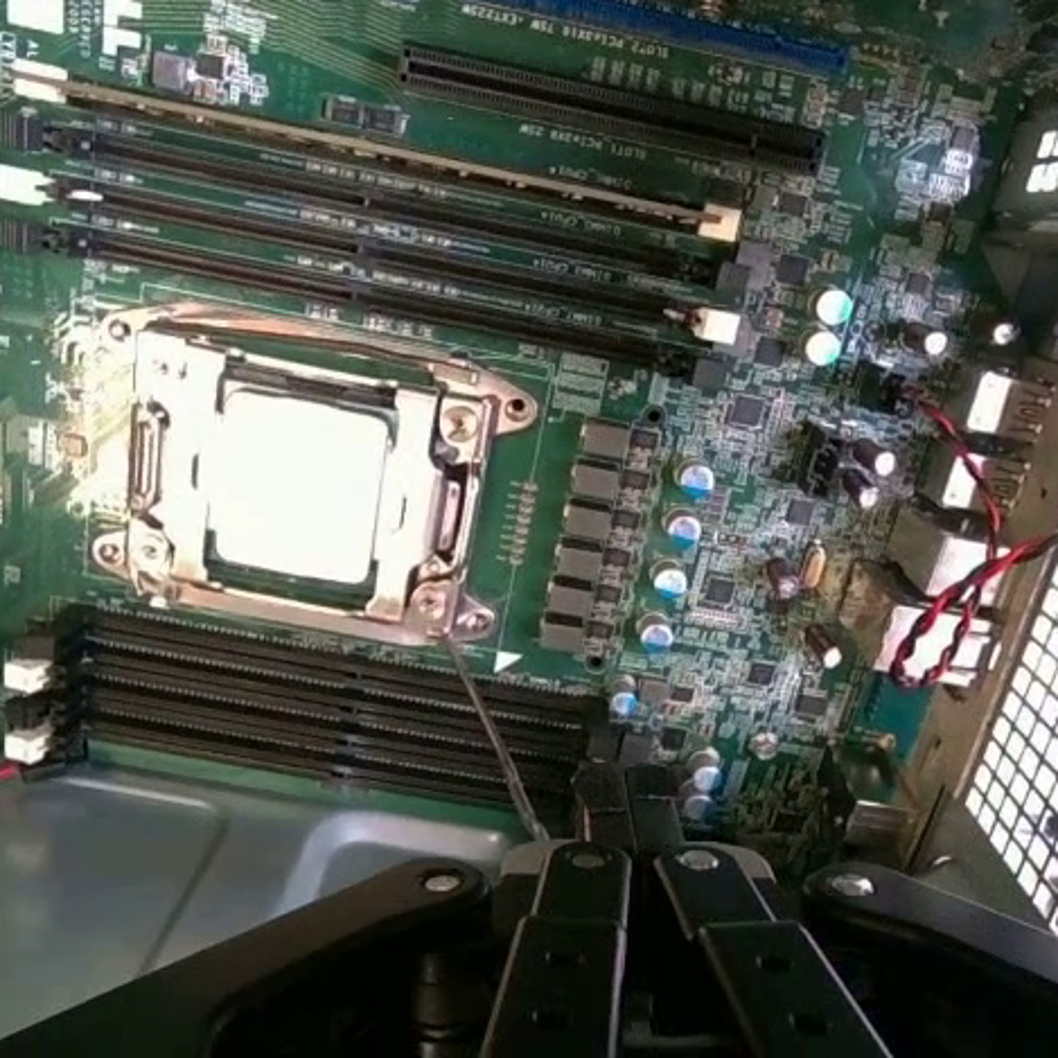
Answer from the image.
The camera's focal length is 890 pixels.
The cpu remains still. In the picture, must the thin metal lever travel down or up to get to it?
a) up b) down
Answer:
a
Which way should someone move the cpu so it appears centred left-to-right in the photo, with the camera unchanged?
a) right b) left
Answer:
a
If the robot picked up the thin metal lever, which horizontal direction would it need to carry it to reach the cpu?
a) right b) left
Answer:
b
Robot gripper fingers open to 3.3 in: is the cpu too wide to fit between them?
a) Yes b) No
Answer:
b
